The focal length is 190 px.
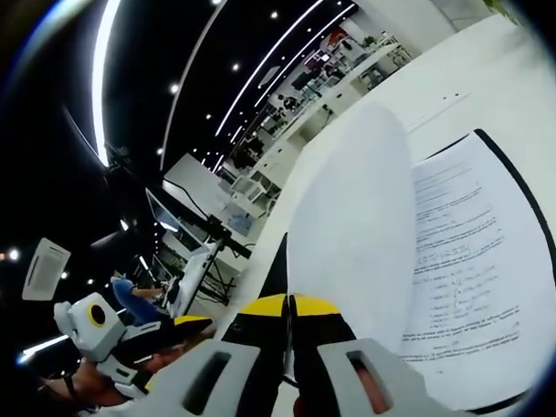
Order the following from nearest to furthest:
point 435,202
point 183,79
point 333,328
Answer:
1. point 333,328
2. point 435,202
3. point 183,79

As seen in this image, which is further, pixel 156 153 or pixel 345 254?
pixel 156 153

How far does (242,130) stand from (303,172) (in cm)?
548.6

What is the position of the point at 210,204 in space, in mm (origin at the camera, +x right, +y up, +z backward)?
(-1588, 90, -4351)

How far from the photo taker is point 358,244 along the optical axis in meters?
0.243

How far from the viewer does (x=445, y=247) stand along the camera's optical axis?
12.7cm

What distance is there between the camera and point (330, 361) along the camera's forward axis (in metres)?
0.049

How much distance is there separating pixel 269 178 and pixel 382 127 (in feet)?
8.606

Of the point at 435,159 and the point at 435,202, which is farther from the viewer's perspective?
the point at 435,159

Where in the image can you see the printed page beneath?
[470, 290]

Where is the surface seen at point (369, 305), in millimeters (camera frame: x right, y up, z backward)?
(93, -99, -164)

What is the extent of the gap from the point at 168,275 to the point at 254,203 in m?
2.441

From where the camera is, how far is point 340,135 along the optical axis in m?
0.666

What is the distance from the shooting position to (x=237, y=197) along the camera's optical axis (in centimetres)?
356.5

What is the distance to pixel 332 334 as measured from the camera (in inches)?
2.66

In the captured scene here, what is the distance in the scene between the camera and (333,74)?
310.4cm

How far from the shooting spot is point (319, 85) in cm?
466.5

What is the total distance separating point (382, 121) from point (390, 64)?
15.072 feet

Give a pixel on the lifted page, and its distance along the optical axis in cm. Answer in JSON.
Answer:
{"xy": [360, 227], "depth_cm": 26.4}
